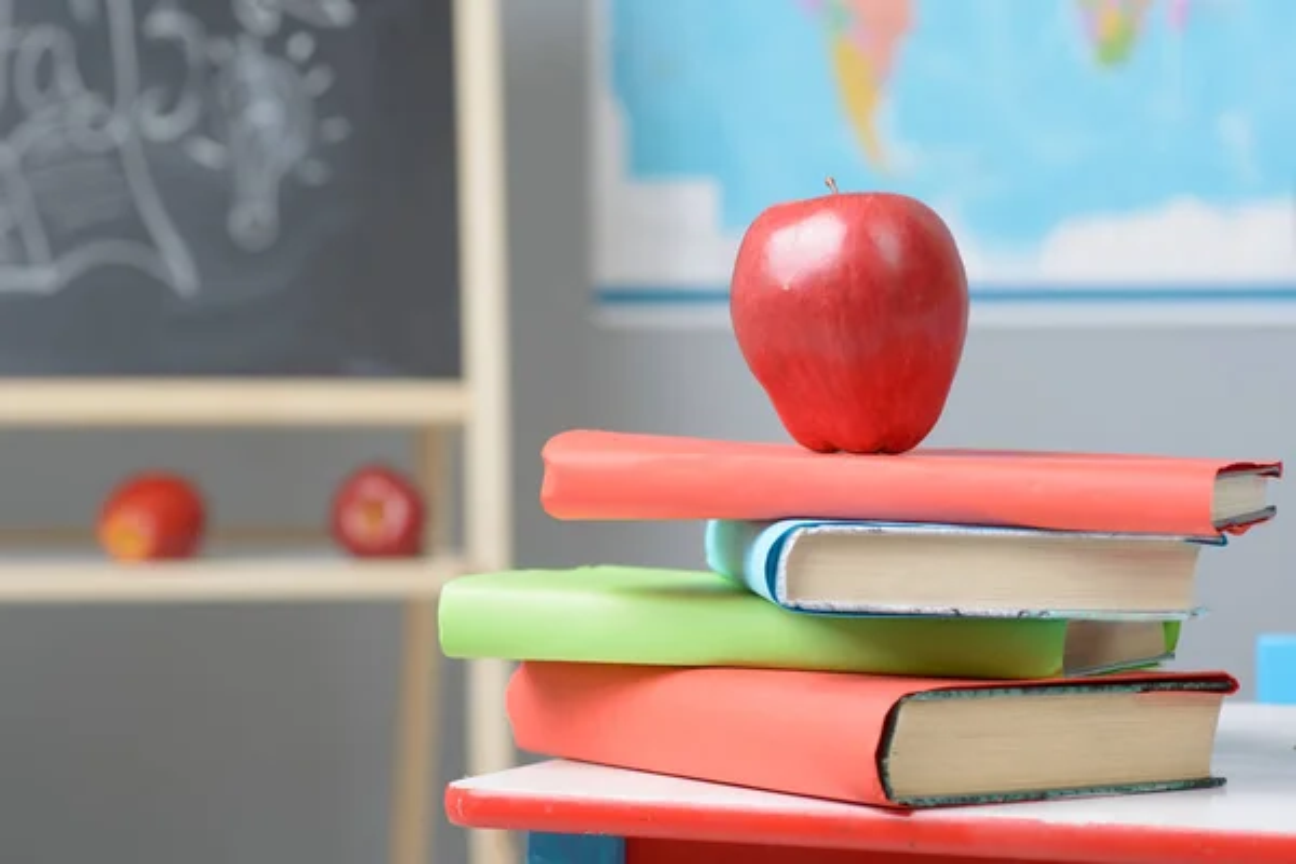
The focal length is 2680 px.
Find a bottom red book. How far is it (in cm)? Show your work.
Pixel: (878, 729)
Endpoints: (508, 709), (1208, 741)
Span in pixels = √((1208 − 508)² + (741 − 709)²) = 701 px
Actual span ≈ 21.3 cm
Depth = focal length × actual span / span in pixels = 2680 × 21.3 / 701 = 81.4 cm
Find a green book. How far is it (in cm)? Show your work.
Pixel: (763, 631)
Endpoints: (439, 612), (1171, 651)
Span in pixels = √((1171 − 439)² + (651 − 612)²) = 733 px
Actual span ≈ 23.2 cm
Depth = focal length × actual span / span in pixels = 2680 × 23.2 / 733 = 84.8 cm
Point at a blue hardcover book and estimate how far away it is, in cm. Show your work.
Pixel: (957, 571)
Endpoints: (707, 558), (1195, 579)
Span in pixels = √((1195 − 707)² + (579 − 558)²) = 488 px
Actual span ≈ 14.9 cm
Depth = focal length × actual span / span in pixels = 2680 × 14.9 / 488 = 81.8 cm
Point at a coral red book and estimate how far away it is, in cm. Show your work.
Pixel: (903, 482)
Endpoints: (547, 476), (1266, 495)
Span in pixels = √((1266 − 547)² + (495 − 476)²) = 719 px
Actual span ≈ 22.1 cm
Depth = focal length × actual span / span in pixels = 2680 × 22.1 / 719 = 82.4 cm
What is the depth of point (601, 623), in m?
0.85
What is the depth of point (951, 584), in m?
0.82
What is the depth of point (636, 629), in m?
0.85
